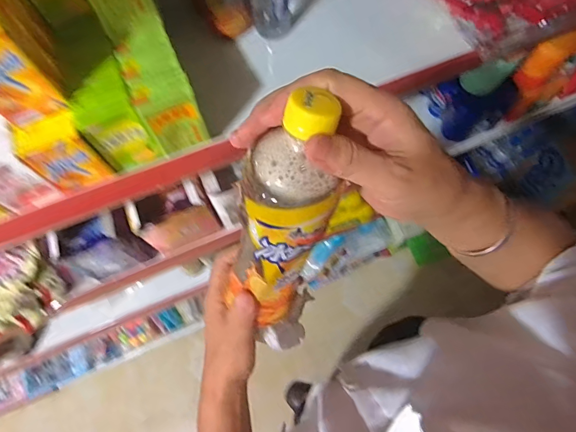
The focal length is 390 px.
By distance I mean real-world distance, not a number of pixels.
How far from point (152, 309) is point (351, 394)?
946mm

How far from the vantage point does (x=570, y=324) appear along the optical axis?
24.4cm

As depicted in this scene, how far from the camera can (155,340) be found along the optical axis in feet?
3.88

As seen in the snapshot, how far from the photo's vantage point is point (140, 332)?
119.5 centimetres

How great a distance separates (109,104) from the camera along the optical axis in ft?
1.43

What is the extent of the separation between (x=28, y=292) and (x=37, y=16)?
0.47m

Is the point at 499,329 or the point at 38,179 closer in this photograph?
the point at 499,329

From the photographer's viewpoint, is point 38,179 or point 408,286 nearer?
point 38,179

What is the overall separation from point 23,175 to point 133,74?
16.7cm

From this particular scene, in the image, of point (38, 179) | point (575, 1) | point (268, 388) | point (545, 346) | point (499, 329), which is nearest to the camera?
point (545, 346)

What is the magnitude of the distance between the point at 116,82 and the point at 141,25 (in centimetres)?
8.0

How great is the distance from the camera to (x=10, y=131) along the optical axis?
420mm

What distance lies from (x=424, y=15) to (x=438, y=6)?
2.5 centimetres

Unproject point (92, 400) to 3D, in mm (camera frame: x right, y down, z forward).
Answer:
(-631, 594, 1249)

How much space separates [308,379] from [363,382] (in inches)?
41.78

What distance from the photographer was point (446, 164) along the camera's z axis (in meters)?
0.23

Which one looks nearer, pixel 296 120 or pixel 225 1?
pixel 296 120

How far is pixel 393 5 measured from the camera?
57.8cm

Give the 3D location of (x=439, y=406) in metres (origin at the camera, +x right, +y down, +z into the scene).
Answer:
(0.103, 0.130, 0.264)

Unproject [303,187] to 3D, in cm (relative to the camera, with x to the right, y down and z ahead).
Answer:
(0.9, -1.6, 22.1)

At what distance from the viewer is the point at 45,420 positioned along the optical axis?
1.24 m

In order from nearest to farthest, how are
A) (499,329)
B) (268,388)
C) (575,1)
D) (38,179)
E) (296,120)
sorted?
(296,120) < (499,329) < (38,179) < (575,1) < (268,388)

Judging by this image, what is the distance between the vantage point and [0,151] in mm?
410
